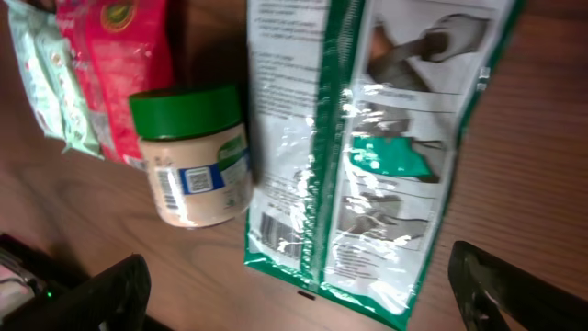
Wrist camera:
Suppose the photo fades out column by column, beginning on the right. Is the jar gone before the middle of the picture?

no

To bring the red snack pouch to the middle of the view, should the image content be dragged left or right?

right

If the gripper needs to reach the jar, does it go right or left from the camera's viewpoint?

left

